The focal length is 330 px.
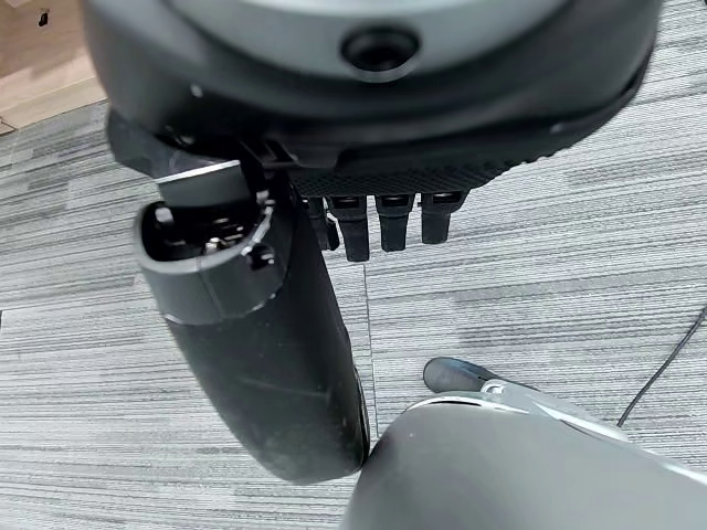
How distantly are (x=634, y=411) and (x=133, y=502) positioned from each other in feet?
3.04

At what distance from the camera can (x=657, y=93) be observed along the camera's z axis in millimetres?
529

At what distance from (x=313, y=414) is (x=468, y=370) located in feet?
1.65

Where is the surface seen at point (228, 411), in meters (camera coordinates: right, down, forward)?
(-0.030, 0.033, 0.080)

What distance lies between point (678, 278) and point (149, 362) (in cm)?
95.7

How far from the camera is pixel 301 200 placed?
7.1cm

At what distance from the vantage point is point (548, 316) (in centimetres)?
53.0

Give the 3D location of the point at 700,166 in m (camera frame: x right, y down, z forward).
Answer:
(0.528, -0.165, 0.500)

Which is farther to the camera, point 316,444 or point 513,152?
point 316,444

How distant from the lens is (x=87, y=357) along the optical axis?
75.6cm

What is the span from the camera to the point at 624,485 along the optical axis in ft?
0.32

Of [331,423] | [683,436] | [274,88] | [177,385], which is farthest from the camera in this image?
[177,385]

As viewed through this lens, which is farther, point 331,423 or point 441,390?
point 441,390

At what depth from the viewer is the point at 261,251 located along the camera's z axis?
0.06 m

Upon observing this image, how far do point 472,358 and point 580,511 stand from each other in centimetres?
49.5

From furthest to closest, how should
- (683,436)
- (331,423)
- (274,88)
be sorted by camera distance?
1. (683,436)
2. (331,423)
3. (274,88)

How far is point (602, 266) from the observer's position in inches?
20.51

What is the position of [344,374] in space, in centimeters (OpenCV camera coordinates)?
(-0.2, 2.6, 8.7)

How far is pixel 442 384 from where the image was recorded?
541 mm

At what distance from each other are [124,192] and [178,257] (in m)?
0.90

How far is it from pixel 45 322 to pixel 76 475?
36.2 cm

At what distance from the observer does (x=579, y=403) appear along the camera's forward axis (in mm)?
515

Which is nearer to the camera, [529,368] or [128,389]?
[529,368]
